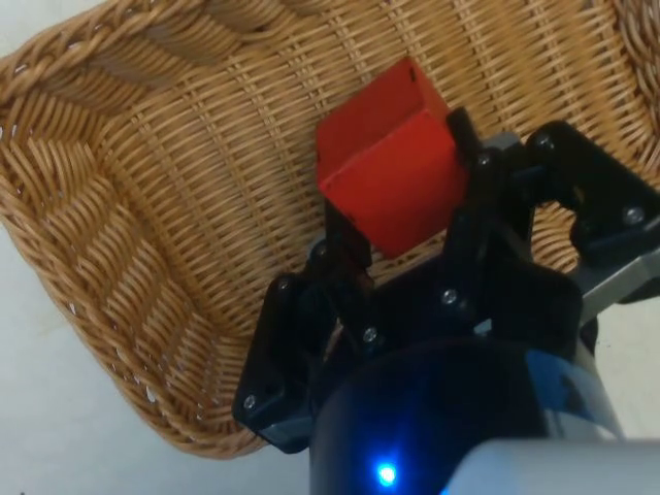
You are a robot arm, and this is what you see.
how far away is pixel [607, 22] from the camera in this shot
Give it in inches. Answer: 11.0 in
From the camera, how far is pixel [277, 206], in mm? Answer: 304 mm
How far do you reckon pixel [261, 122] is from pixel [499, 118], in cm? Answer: 11.1 cm
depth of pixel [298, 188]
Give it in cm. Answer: 30.1 cm
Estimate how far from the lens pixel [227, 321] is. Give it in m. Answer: 0.323 m
